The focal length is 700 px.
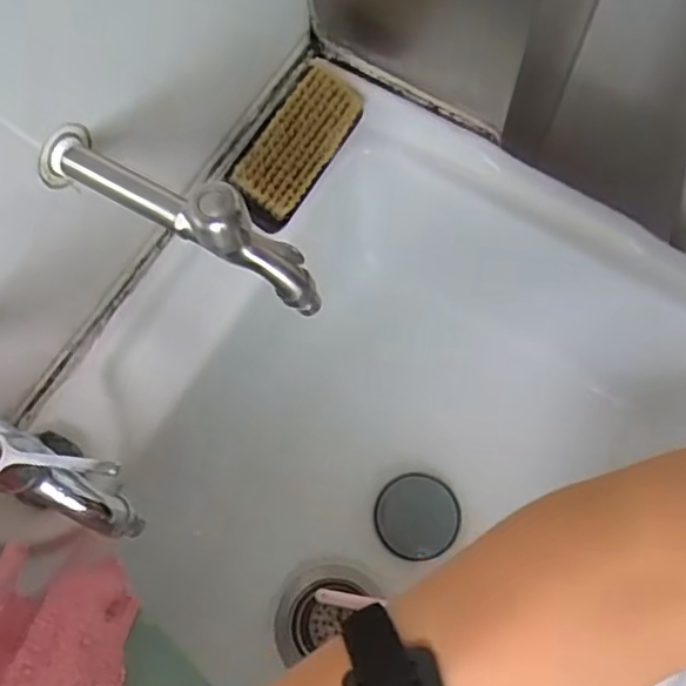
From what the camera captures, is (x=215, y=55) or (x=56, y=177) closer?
(x=56, y=177)

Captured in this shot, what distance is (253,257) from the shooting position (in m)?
0.376

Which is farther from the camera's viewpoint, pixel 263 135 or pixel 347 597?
pixel 347 597

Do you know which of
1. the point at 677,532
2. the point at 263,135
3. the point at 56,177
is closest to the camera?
the point at 677,532

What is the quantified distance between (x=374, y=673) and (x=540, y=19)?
738 mm

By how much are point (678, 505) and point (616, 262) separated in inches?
14.66

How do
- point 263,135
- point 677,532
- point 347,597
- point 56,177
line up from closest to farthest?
point 677,532 → point 56,177 → point 263,135 → point 347,597

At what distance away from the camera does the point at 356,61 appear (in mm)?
608

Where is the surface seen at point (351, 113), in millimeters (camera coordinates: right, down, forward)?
(7, -191, 583)

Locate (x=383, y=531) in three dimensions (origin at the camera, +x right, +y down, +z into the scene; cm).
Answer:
(4.0, 18.4, 68.4)

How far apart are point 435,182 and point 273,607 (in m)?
0.422

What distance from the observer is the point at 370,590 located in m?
0.683

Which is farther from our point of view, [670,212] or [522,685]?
[670,212]

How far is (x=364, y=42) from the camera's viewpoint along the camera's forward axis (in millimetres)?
602

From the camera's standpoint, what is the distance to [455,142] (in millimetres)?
601

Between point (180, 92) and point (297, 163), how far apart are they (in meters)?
0.254

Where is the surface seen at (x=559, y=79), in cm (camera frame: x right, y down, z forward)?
(29.4, -35.8, 95.1)

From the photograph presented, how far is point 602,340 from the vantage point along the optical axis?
67.6 cm

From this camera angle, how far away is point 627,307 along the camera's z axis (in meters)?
0.627

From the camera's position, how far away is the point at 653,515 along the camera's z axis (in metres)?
0.257

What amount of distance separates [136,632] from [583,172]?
0.556 m

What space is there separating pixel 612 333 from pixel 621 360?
0.109 feet

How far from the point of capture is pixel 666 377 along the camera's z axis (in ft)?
2.170
